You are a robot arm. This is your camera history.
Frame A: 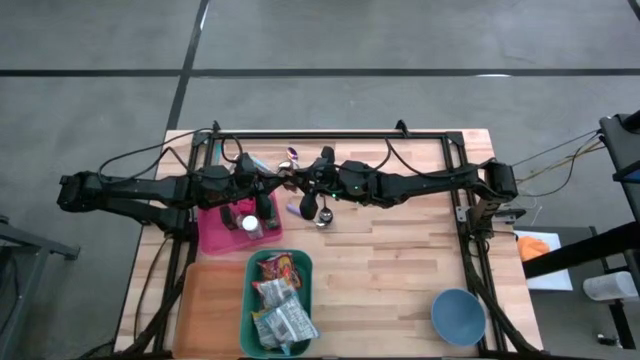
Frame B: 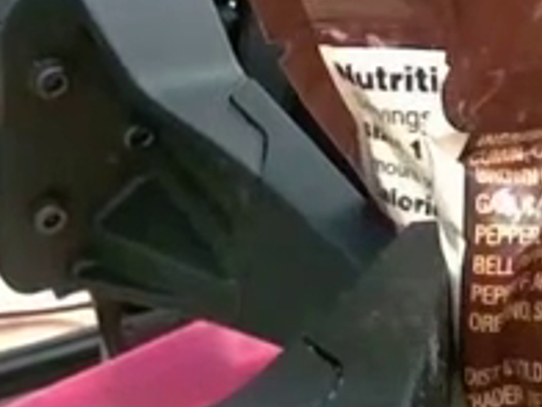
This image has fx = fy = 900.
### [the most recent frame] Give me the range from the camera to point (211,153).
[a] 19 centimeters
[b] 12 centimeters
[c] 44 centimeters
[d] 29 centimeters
b

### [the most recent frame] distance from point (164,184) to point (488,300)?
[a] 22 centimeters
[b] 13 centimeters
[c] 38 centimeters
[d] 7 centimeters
d

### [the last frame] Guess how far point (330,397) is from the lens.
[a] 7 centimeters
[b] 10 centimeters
a

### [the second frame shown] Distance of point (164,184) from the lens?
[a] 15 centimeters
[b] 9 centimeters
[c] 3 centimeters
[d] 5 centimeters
a

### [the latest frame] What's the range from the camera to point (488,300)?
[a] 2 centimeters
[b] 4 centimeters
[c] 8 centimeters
c

